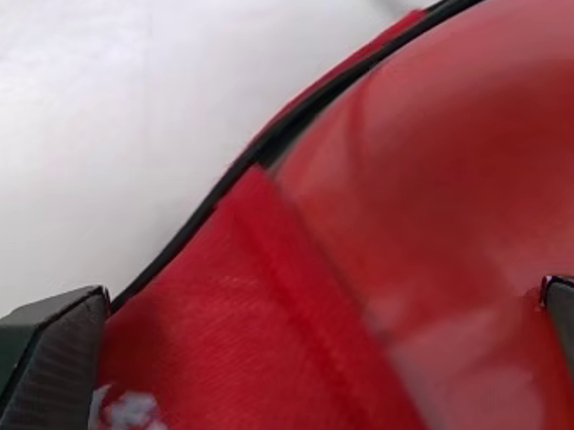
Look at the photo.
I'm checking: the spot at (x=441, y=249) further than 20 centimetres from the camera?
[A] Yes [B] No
[B] No
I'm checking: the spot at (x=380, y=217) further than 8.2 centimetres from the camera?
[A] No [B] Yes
[B] Yes
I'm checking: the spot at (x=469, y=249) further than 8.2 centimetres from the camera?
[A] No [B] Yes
[B] Yes
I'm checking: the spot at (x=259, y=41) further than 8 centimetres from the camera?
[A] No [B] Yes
[B] Yes
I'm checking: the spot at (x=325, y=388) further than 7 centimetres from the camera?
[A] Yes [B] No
[A] Yes
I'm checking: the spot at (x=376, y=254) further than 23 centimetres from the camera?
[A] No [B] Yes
[A] No
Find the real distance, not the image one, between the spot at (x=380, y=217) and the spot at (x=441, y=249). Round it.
1 centimetre.
